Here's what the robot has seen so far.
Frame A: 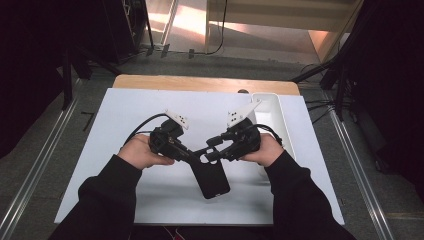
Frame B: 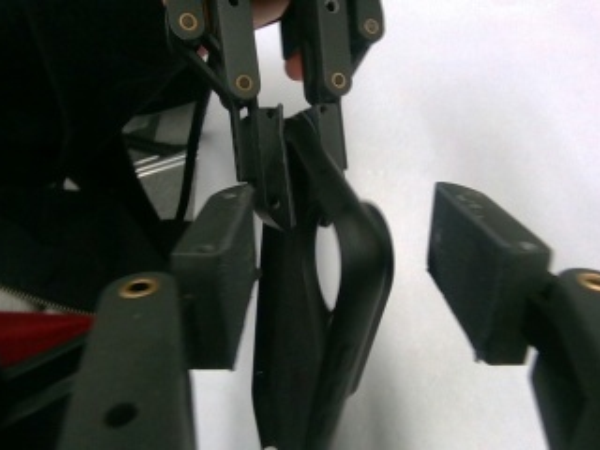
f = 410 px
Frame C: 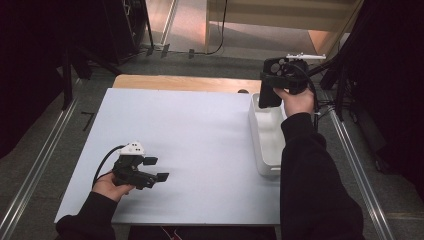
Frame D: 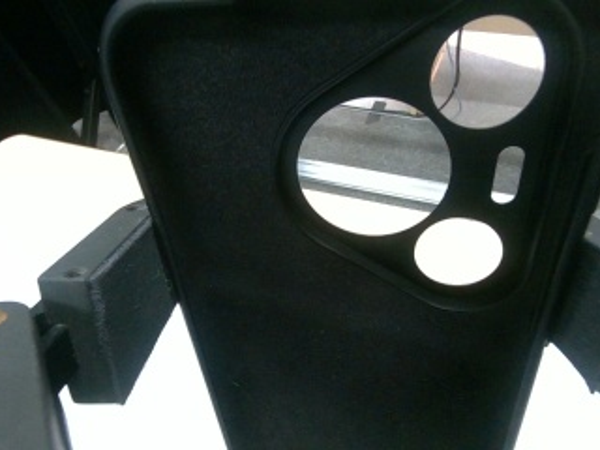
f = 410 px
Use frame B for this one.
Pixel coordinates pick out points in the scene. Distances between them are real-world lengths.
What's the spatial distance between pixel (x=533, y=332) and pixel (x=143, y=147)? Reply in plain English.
About 1449 millimetres apart.

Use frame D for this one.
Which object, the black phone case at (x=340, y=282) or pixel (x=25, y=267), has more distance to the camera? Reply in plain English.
Pixel (x=25, y=267) is further.

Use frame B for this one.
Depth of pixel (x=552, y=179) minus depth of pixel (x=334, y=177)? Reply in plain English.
Roughly 150 millimetres farther from the camera.

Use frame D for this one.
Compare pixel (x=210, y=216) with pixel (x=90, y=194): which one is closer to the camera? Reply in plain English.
It's pixel (x=210, y=216).

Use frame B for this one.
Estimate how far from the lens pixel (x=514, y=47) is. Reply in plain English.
Roughly 337 millimetres.

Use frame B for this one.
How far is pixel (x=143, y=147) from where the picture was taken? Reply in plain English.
1378 millimetres, roughly.

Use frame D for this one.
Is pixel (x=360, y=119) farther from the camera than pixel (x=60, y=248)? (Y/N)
Y

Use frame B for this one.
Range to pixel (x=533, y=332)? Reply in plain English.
Roughly 73 millimetres from the viewpoint.

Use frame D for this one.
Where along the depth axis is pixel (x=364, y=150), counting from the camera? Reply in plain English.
Pixel (x=364, y=150) sits about 1393 millimetres away.

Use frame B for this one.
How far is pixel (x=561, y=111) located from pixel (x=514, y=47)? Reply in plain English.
About 84 millimetres apart.

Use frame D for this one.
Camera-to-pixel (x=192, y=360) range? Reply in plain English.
Looks like 310 millimetres.

